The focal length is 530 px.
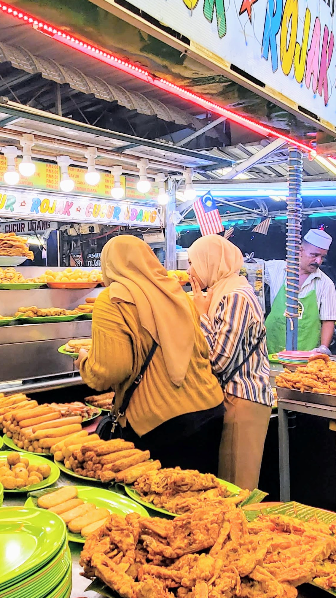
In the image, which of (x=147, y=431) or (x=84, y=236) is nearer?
(x=147, y=431)

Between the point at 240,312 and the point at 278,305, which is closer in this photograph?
the point at 240,312

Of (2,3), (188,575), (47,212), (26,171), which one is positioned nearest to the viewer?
(188,575)

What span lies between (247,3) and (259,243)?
1350cm

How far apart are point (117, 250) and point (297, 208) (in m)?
3.40

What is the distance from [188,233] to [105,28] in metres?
14.9

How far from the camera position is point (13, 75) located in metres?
4.94

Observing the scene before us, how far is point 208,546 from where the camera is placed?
150 centimetres

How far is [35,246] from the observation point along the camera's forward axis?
10.5 m

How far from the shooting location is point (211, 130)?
22.7 feet

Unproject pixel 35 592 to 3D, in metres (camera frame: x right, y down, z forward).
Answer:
(-0.30, 0.67, 1.19)

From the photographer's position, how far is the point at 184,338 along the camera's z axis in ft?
9.85

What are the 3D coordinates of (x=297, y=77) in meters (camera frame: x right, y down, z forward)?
(0.95, -1.64, 4.09)

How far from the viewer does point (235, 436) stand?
12.0ft

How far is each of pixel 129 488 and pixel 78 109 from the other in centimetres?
489

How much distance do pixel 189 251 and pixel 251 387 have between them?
3.72 feet

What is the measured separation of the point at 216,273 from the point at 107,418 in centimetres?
126

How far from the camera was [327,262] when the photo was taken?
1560cm

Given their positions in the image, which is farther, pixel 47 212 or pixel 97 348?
pixel 47 212

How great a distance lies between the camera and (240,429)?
367 cm

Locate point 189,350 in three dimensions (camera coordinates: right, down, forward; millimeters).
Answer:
(114, 292, 3021)

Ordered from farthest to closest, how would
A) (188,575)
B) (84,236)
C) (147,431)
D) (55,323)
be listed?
(84,236), (55,323), (147,431), (188,575)

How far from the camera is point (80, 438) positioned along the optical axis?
2.49m
